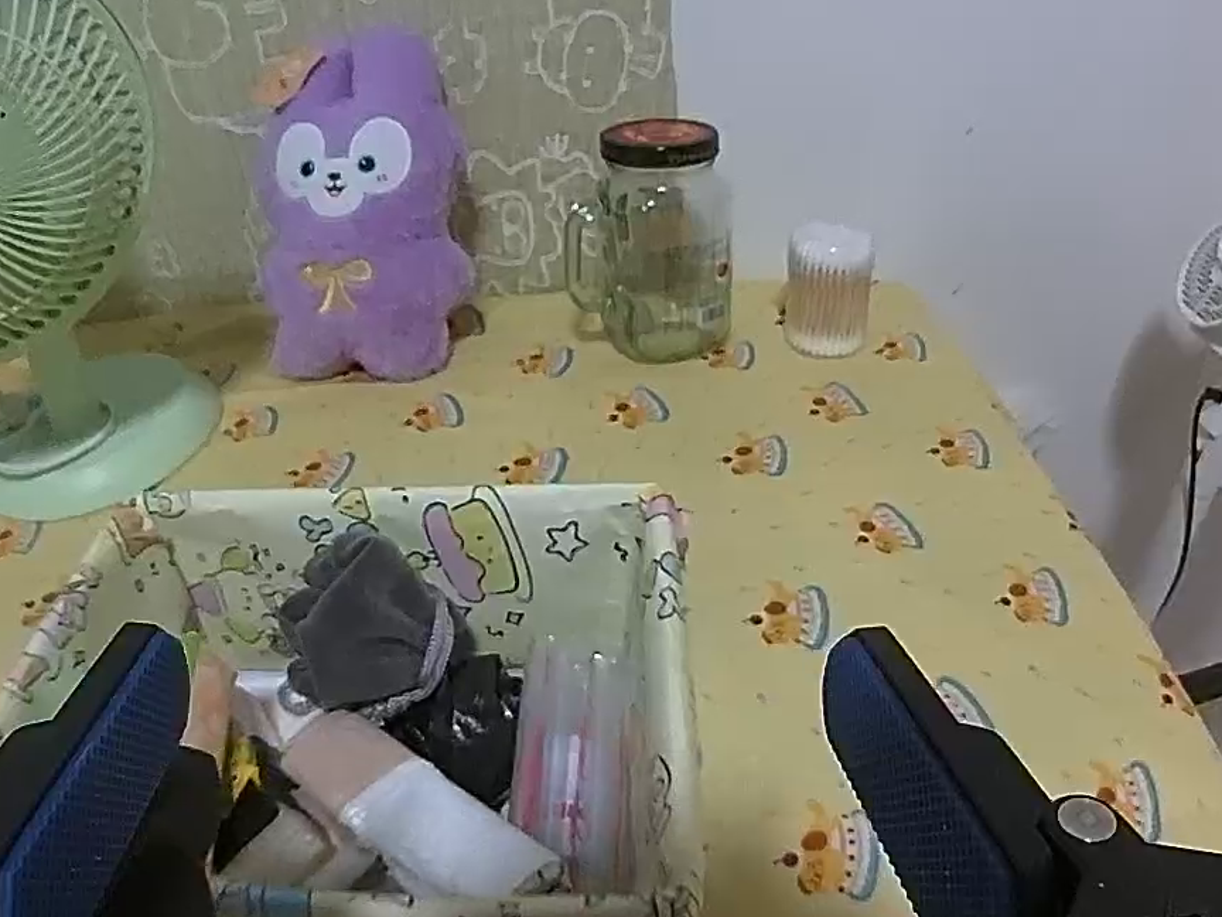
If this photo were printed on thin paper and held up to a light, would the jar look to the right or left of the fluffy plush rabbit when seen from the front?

right

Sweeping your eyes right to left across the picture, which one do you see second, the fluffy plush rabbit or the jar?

the fluffy plush rabbit

